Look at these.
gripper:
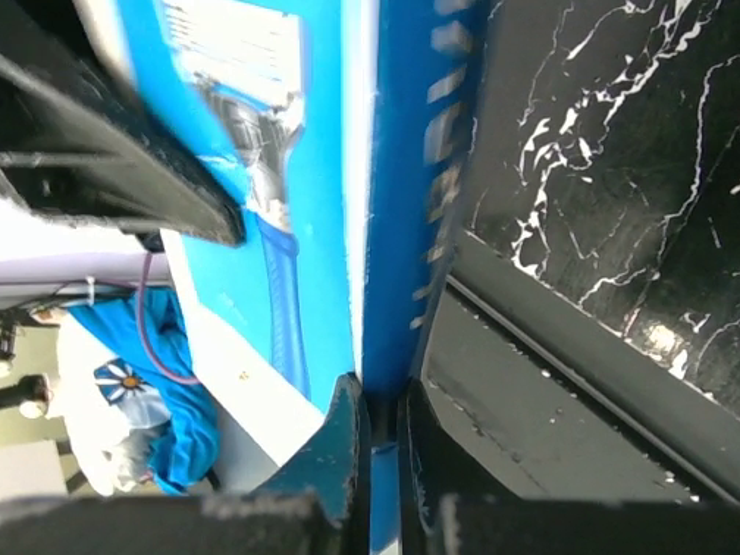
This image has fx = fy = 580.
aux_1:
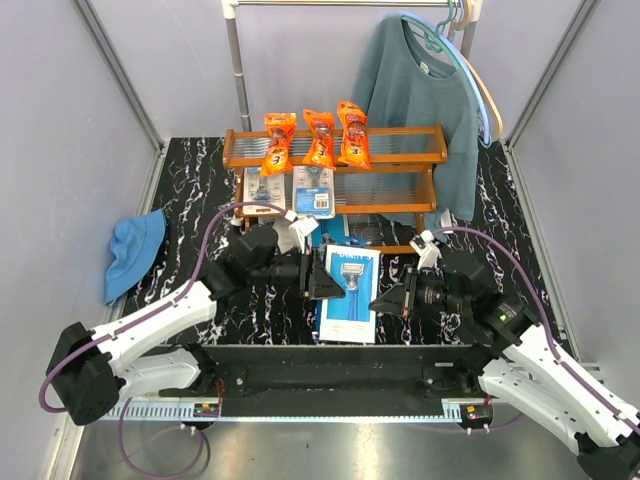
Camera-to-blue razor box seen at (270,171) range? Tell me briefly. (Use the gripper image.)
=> About 13.7 centimeters.
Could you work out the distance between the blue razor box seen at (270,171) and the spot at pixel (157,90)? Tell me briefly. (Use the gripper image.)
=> Best guess: 5.1 centimeters.
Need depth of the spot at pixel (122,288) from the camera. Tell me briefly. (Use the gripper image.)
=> Approximately 82.4 centimeters.
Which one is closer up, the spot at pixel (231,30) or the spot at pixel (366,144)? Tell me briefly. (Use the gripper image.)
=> Should be the spot at pixel (366,144).
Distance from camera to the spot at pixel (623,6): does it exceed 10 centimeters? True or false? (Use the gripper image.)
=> True.
